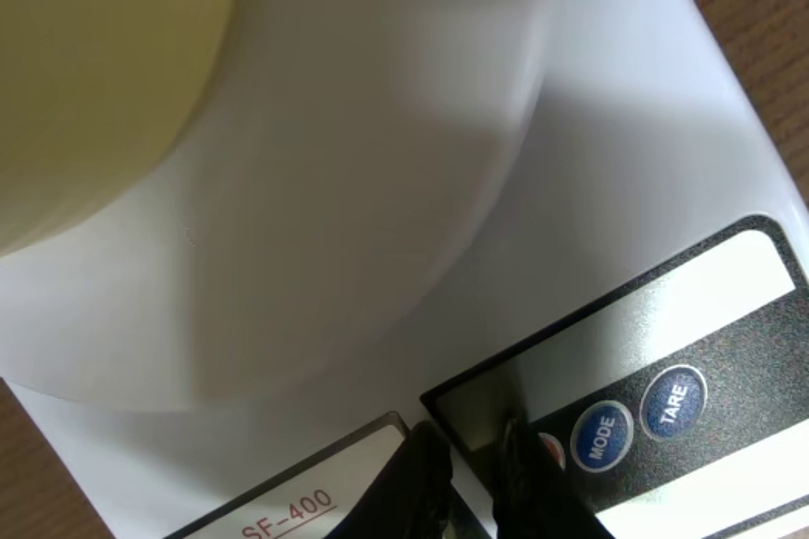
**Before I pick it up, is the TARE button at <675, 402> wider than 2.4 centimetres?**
no

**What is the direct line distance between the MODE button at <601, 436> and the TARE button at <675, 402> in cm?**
1.5 centimetres

